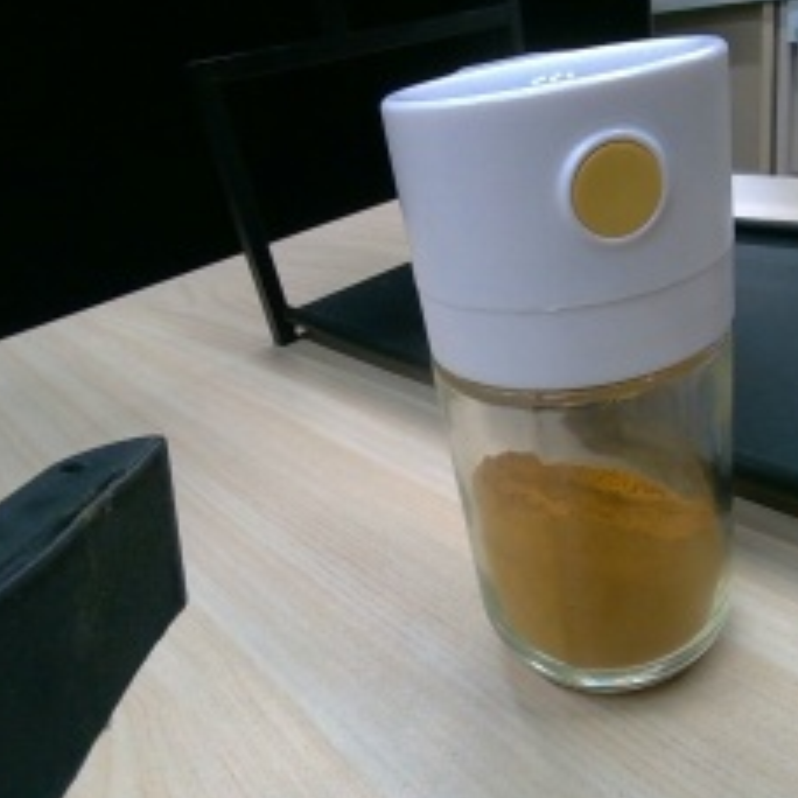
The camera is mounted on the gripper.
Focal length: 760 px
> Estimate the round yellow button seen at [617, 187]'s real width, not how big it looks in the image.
1.4 cm wide.
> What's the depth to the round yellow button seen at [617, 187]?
11.3 cm, roughly.
